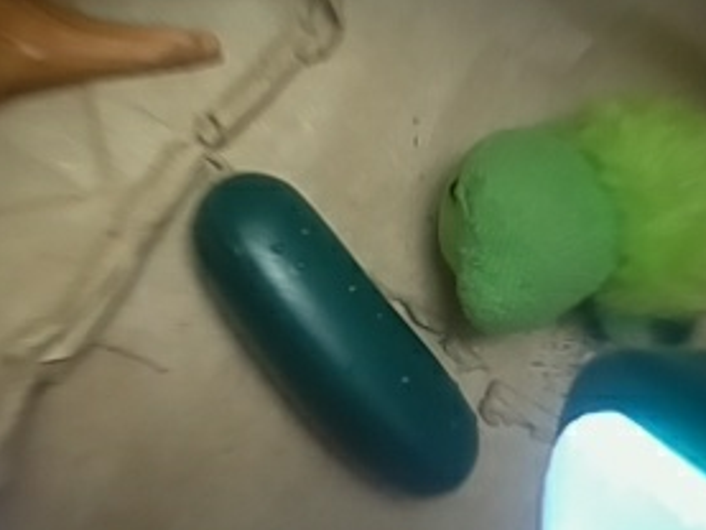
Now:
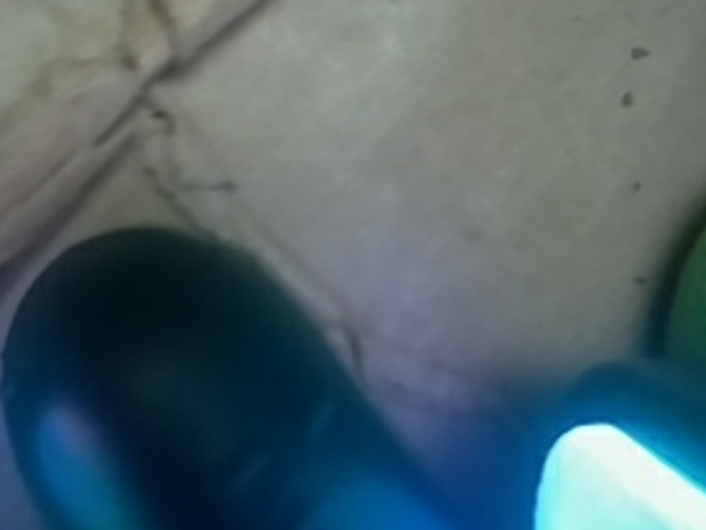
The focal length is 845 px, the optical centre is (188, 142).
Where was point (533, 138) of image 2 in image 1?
[371, 160]
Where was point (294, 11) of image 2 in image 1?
[266, 117]
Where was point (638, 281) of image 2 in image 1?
[425, 216]
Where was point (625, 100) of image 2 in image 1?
[413, 141]
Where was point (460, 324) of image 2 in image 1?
[350, 240]
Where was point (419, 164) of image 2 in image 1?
[324, 175]
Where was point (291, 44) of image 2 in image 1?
[267, 131]
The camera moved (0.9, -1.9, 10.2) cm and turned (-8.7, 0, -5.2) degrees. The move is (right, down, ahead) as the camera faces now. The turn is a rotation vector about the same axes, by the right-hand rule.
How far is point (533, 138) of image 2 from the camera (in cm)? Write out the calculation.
Same point in image 1: (371, 160)
Lens distortion: small
Without the rotation = (371, 160) rotated by (8.7, 0, 5.2) degrees = (376, 48)
Parallax in x = 376 - 533 = -157 px
Pixels from centre = 376 - 188 = 188 px
Depth = (focal length * move right - pixels from centre * move ahead) / parallax = (845 * 0.9 - 188 * 10.2) / (-157) = (760.5 - 1917.6) / (-157) = -1157.1 / (-157) = 7.4 cm
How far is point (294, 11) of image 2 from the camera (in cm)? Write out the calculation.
Same point in image 1: (266, 117)
Lens distortion: small
Without the rotation = (266, 117) rotated by (8.7, 0, 5.2) degrees = (275, -5)
Parallax in x = 275 - 294 = -19 px
Pixels from centre = 275 - 188 = 87 px
Depth = (focal length * move right - pixels from centre * move ahead) / parallax = (845 * 0.9 - 87 * 10.2) / (-19) = (760.5 - 887.4) / (-19) = -126.9 / (-19) = 6.7 cm
